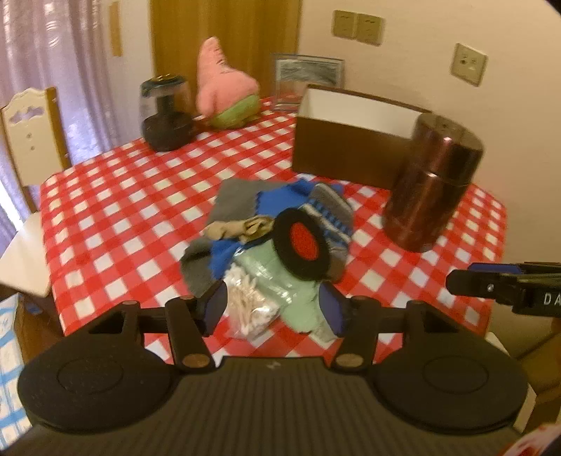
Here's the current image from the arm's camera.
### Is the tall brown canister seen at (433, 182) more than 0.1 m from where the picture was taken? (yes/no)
yes

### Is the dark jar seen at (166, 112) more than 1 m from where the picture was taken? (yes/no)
no

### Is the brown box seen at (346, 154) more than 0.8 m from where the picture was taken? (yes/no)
no

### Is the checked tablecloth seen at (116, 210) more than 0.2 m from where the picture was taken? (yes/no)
yes

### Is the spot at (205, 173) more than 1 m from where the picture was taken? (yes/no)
no

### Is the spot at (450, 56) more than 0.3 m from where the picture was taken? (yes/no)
yes

